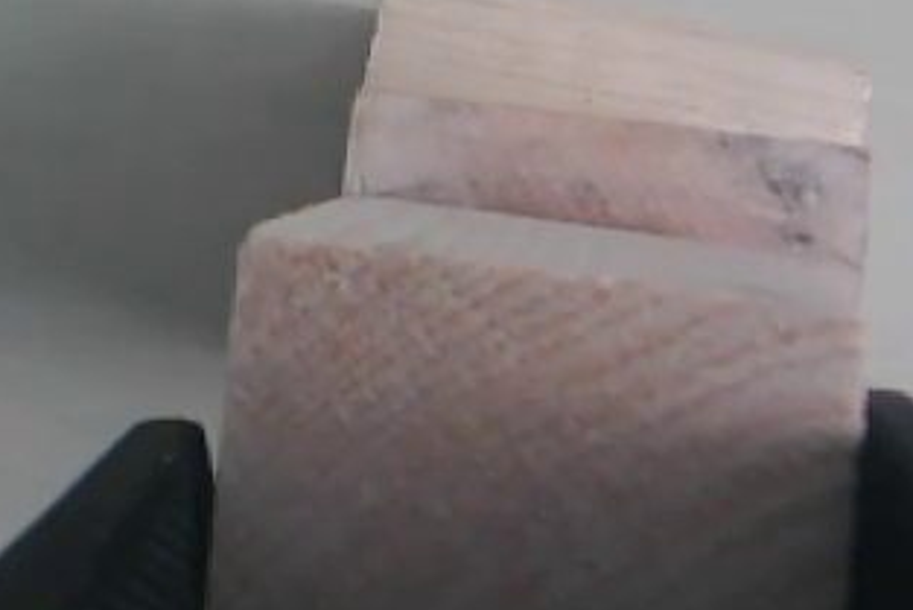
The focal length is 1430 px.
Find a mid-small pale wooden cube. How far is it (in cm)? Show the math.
Pixel: (541, 456)
Edge pixels: (218, 522), (843, 576)
Span in pixels = sqrt((843 - 218)**2 + (576 - 522)**2) = 627 px
Actual span ~ 4.6 cm
Depth = focal length * actual span / span in pixels = 1430 * 4.6 / 627 = 10.5 cm
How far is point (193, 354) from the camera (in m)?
0.304
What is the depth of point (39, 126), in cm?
30.2
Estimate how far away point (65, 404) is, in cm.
30.2
